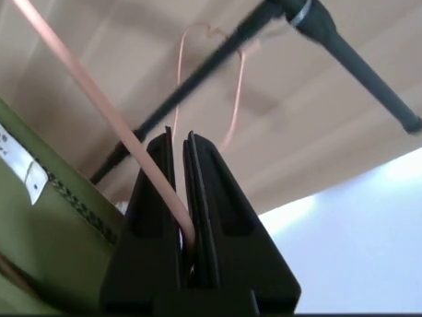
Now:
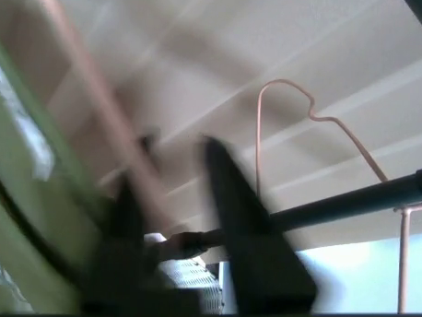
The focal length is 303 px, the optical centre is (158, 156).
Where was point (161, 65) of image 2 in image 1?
[108, 24]
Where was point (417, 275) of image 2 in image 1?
[352, 214]
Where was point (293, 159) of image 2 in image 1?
[232, 113]
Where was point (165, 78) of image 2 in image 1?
[113, 37]
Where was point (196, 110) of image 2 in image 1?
[142, 66]
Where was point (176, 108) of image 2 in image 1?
[126, 65]
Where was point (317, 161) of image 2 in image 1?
[252, 113]
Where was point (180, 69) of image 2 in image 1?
[123, 27]
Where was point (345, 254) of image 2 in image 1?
[297, 209]
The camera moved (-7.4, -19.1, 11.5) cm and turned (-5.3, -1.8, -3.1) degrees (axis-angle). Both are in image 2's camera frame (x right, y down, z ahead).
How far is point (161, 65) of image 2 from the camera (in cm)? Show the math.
Match in image 1: (108, 24)
Lens distortion: small
Without the rotation = (108, 24) rotated by (5.3, 1.8, 3.1) degrees = (124, -13)
Parallax in y = -13 − 65 = -78 px
Pixels from centre = -13 − 156 = -169 px
Depth = (focal length × move down − pixels from centre × move ahead) ÷ parallax = (303 × (-19.1) − (-169) × 11.5) ÷ (-78) = (-5787.3 − (-1943.5)) ÷ (-78) = -3843.8 ÷ (-78) = 49.3 cm
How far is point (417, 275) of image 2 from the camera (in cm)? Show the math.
Match in image 1: (352, 214)
Lens distortion: small
Without the rotation = (352, 214) rotated by (5.3, 1.8, 3.1) degrees = (360, 197)
Parallax in y = 197 − 275 = -78 px
Pixels from centre = 197 − 156 = 41 px
Depth = (focal length × move down − pixels from centre × move ahead) ÷ parallax = (303 × (-19.1) − 41 × 11.5) ÷ (-78) = (-5787.3 − 471.5) ÷ (-78) = -6258.8 ÷ (-78) = 80.2 cm
